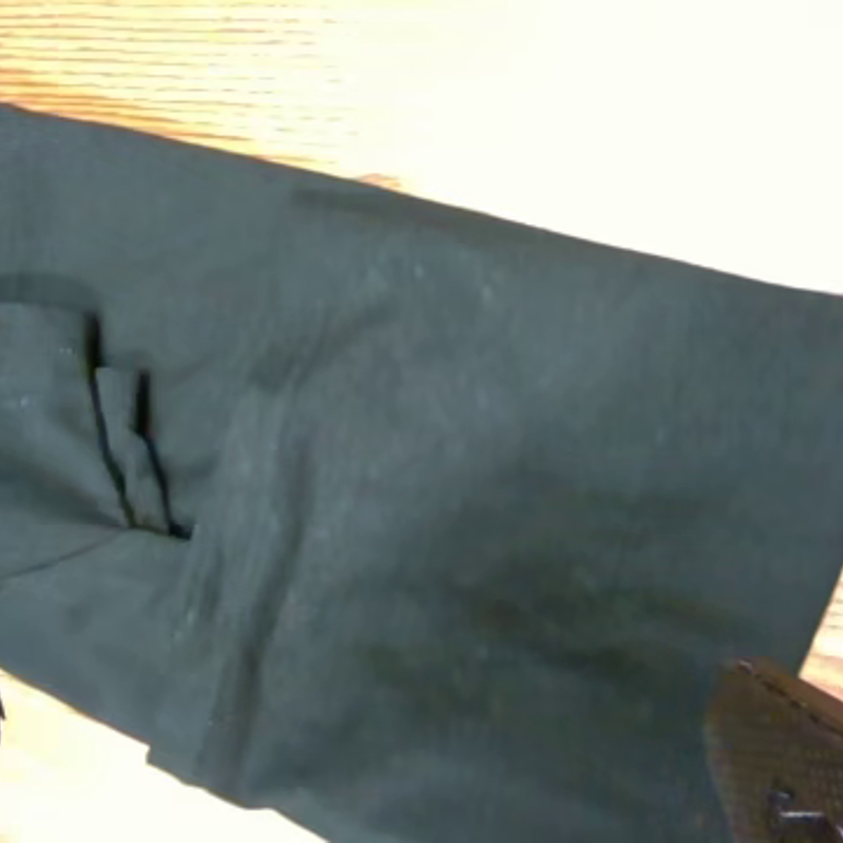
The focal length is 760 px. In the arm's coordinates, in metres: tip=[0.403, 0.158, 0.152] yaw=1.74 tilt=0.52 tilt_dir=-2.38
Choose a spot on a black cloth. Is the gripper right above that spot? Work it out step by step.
Black cloth: at (481, 455)
Spot straight below the gripper: (503, 525)
Offset right in the picture ≈ -0.007 m
Offset up in the picture ≈ 0.023 m
Picture right, in the arm's axes = (cos(yaw), sin(yaw)) = (cos(1.74), sin(1.74)) = (-0.168, 0.986)
Picture up, in the arm's axes = (-sin(yaw), cos(yaw)) = (-0.986, -0.168)
Move = offset right * picture right + offset up * picture up = -0.007 * (-0.168, 0.986) + 0.023 * (-0.986, -0.168) = (-0.022, -0.011) m
New position = tip + move = (0.403, 0.158) + (-0.022, -0.011) = (0.381, 0.147) m
Length of the move = sqrt((-0.022)^2 + (-0.011)^2) = 0.025 m
Lined up (within 0.02 m)? 0.025 >= 0.02, so no
